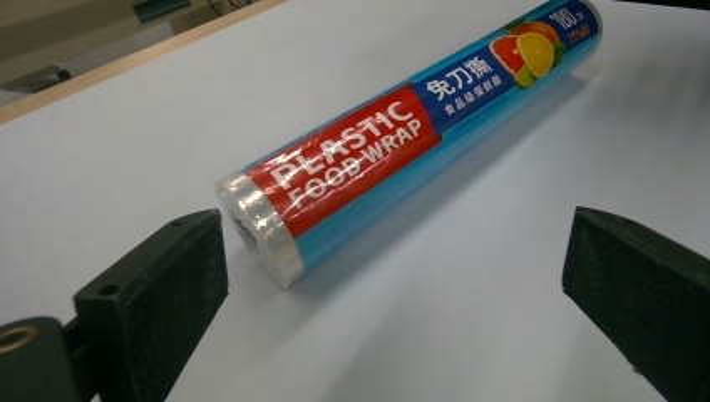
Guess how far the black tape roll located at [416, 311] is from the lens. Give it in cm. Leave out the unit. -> not in view
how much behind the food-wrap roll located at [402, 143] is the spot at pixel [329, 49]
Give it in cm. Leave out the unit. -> 19.4
